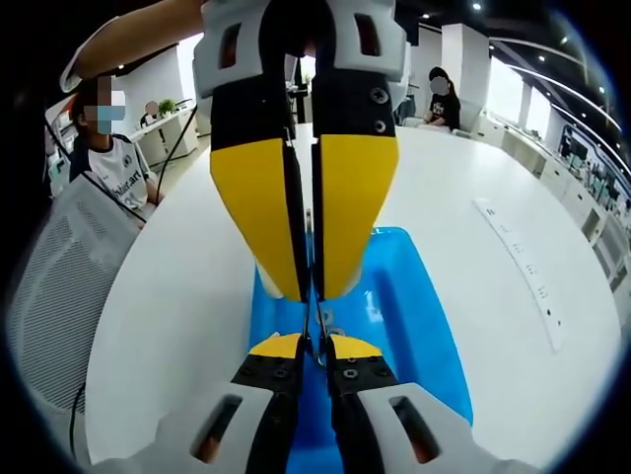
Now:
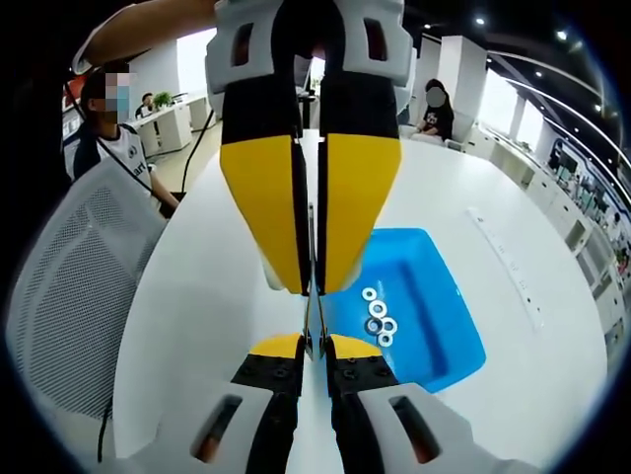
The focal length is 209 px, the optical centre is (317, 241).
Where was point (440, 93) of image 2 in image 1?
[444, 82]
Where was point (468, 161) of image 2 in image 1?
[479, 150]
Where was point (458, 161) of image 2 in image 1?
[468, 151]
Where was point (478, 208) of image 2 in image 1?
[489, 200]
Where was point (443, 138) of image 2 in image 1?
[450, 128]
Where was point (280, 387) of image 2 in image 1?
on the gripper
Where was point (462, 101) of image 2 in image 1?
[468, 89]
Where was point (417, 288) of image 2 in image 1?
[395, 308]
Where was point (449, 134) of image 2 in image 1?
[456, 124]
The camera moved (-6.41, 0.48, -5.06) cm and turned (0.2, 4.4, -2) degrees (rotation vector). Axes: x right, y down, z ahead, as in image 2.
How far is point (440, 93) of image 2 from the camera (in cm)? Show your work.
In image 1: (444, 82)
Lens distortion: too large to triangulate
Depth by eye ≈ 136.0 cm
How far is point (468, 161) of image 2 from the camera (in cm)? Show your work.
In image 1: (479, 150)
Lens distortion: too large to triangulate
Depth by eye ≈ 62.8 cm
